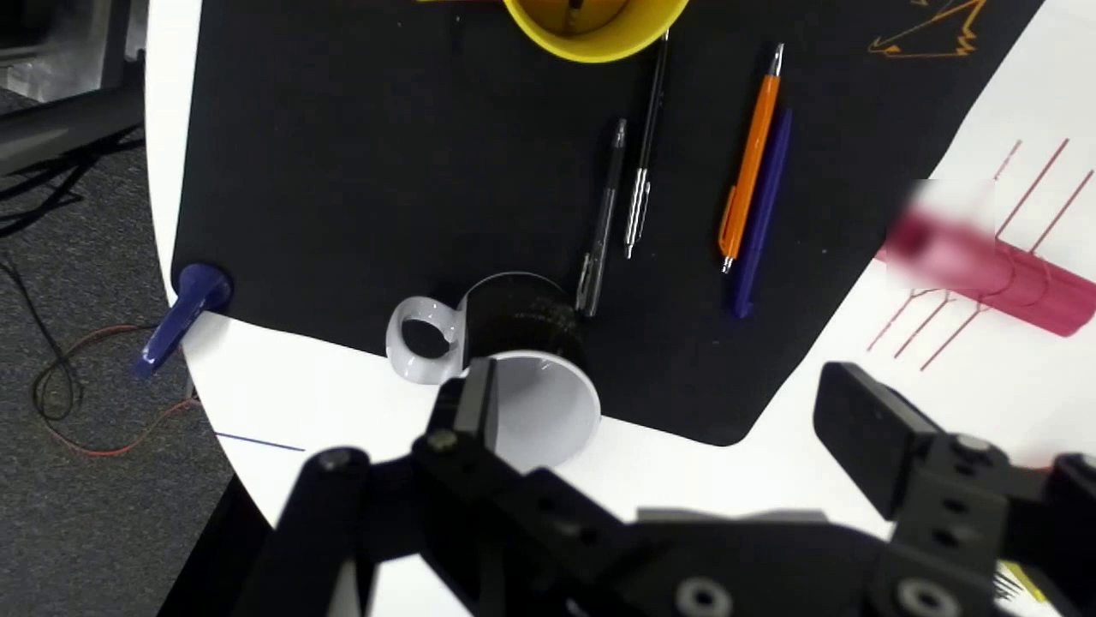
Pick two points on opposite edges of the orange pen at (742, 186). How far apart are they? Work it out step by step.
True span ≈ 13.9 cm
Edges: (721, 271), (778, 44)
Span in the image = √((778 − 721)² + (271 − 44)²) = 234 px
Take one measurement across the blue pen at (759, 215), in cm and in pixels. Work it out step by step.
True span ≈ 13.7 cm
Edges: (737, 316), (784, 108)
Span in the image = √((784 − 737)² + (316 − 108)²) = 213 px
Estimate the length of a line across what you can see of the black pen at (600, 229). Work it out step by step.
True span ≈ 12.8 cm
Edges: (584, 315), (621, 119)
Span in the image = √((621 − 584)² + (315 − 119)²) = 199 px
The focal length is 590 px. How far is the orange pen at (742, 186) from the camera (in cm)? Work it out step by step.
Depth = focal length × true span / span in the image = 590 × 13.9 / 234 = 35.0 cm
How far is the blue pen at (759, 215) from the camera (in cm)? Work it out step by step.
Depth = focal length × true span / span in the image = 590 × 13.7 / 213 = 37.9 cm
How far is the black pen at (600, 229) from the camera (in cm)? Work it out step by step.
Depth = focal length × true span / span in the image = 590 × 12.8 / 199 = 37.9 cm
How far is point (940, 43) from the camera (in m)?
0.338
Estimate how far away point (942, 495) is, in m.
0.092
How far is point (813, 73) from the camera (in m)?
0.340
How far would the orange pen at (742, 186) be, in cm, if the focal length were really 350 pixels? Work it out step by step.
Depth = focal length × true span / span in the image = 350 × 13.9 / 234 = 20.8 cm
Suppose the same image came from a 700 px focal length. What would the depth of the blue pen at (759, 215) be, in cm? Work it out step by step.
Depth = focal length × true span / span in the image = 700 × 13.7 / 213 = 45.0 cm
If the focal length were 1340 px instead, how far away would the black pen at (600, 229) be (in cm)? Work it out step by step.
Depth = focal length × true span / span in the image = 1340 × 12.8 / 199 = 86.2 cm
